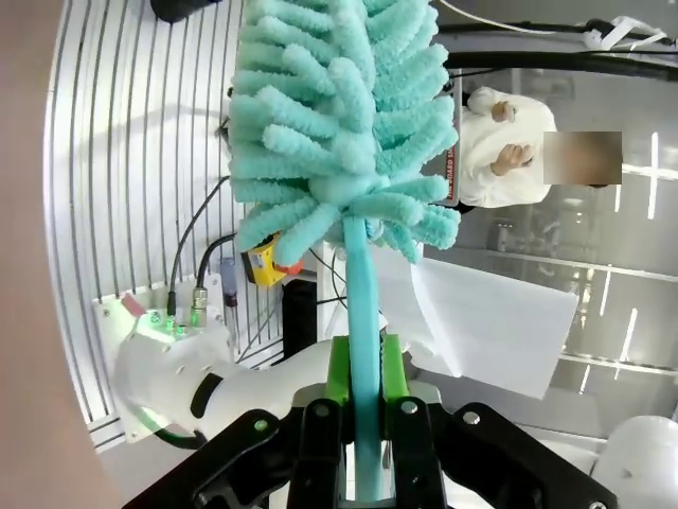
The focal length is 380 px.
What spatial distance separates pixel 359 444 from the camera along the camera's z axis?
0.12 meters

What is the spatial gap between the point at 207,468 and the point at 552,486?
86 mm

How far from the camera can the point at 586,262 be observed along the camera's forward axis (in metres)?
2.02

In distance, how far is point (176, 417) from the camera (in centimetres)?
43.5

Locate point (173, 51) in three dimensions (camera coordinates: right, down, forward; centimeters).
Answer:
(-26.1, -32.6, 49.6)

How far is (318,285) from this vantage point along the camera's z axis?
0.75 metres

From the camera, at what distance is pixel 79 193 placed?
0.42 m

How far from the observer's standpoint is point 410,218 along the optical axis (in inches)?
4.66

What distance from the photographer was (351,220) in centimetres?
13.1

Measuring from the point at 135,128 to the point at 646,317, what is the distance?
265.0 centimetres

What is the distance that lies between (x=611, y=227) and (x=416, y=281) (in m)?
2.02

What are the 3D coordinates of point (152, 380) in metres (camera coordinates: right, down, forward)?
(-0.252, 0.159, 0.453)

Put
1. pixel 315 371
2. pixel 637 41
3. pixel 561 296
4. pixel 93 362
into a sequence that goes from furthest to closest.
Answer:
pixel 637 41 > pixel 93 362 > pixel 561 296 > pixel 315 371

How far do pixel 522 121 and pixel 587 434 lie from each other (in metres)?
2.21

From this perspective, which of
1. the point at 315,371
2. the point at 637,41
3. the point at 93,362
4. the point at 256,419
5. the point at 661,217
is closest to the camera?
the point at 256,419

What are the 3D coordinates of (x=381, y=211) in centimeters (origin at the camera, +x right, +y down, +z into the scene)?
(1.3, -1.6, 12.2)

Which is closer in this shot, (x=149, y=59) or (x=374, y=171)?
(x=374, y=171)

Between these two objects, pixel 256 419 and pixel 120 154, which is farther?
pixel 120 154

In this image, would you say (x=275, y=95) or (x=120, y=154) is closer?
(x=275, y=95)

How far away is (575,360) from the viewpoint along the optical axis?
2.15 m

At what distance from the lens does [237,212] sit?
2.198ft

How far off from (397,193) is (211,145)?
0.55 meters

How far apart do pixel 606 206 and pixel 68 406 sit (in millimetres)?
2507
